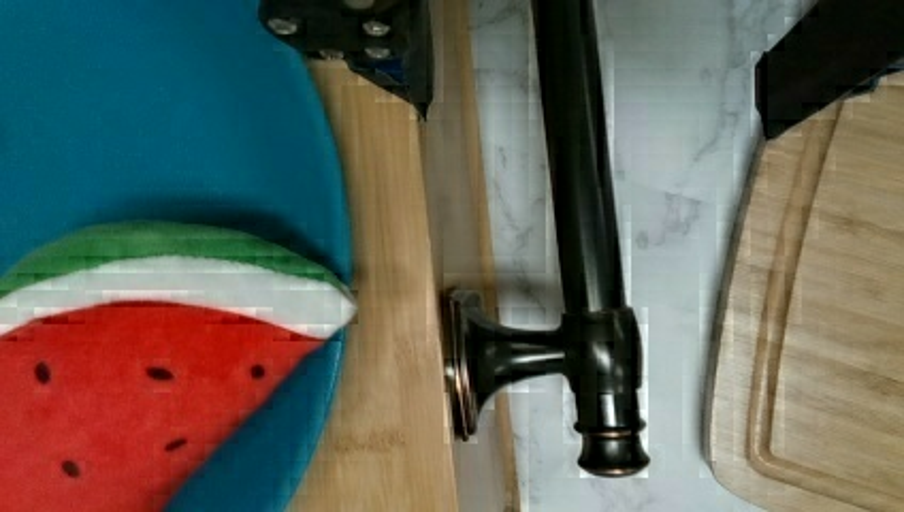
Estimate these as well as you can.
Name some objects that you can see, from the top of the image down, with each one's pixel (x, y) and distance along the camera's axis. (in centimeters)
1. blue plate: [111, 109], 20.6 cm
2. watermelon slice toy: [131, 353], 14.9 cm
3. wooden cutting board: [806, 397], 28.0 cm

